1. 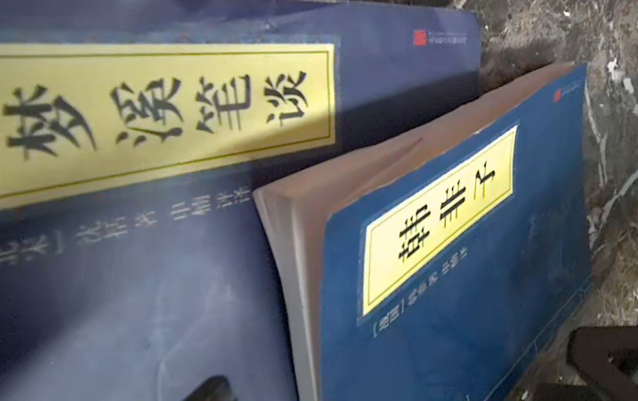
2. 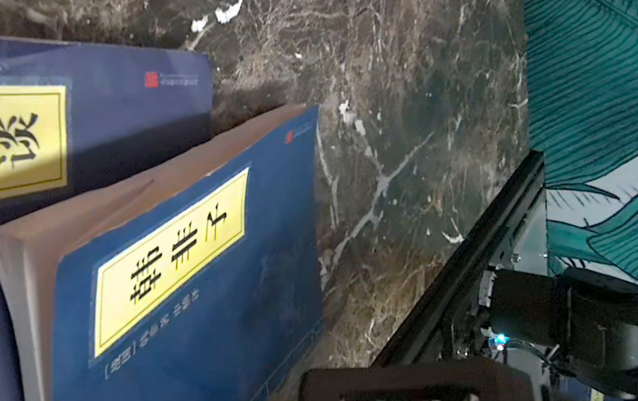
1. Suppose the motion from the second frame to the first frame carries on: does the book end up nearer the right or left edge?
right
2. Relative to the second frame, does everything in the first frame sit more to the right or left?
right
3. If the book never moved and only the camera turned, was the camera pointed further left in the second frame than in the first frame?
no
